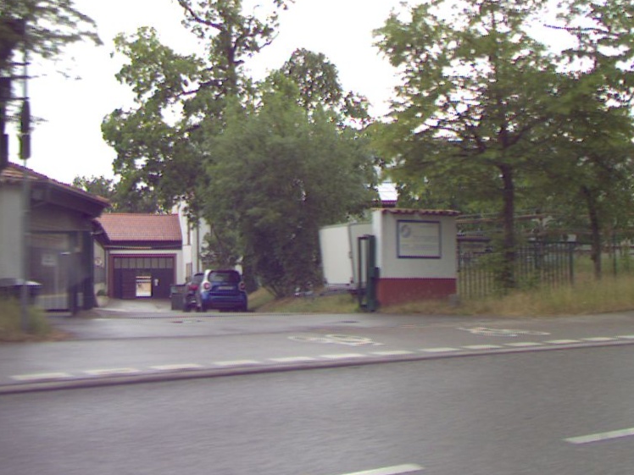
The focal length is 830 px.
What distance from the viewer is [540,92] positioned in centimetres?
1620

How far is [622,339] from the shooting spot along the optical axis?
1122cm

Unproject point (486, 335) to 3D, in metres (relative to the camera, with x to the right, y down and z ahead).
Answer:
(2.03, 1.15, 10.78)

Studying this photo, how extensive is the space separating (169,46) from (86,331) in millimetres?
32588

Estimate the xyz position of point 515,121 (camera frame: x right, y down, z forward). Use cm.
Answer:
(427, -246, 1923)

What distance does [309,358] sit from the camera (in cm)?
858

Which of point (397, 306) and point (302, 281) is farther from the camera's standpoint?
point (302, 281)

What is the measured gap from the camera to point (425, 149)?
1860 centimetres

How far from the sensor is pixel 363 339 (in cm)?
1014

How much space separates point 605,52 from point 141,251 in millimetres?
60642

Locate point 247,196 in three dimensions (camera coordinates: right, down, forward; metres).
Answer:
(-2.35, -1.31, 27.52)

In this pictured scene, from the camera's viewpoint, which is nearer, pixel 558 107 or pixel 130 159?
pixel 558 107

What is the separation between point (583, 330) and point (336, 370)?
4.82 meters

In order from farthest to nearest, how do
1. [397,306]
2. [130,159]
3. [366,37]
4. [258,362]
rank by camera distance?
[130,159]
[366,37]
[397,306]
[258,362]

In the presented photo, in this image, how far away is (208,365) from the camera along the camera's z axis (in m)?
7.88

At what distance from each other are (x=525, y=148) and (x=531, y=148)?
15.7 inches

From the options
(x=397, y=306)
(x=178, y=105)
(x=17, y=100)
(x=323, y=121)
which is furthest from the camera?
(x=178, y=105)

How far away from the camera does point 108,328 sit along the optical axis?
34.9ft

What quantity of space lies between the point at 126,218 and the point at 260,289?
1760 inches

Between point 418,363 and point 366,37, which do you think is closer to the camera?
point 418,363

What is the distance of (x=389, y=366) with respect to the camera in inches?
330

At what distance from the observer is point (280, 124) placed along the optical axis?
26.7m

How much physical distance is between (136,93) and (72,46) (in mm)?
30116
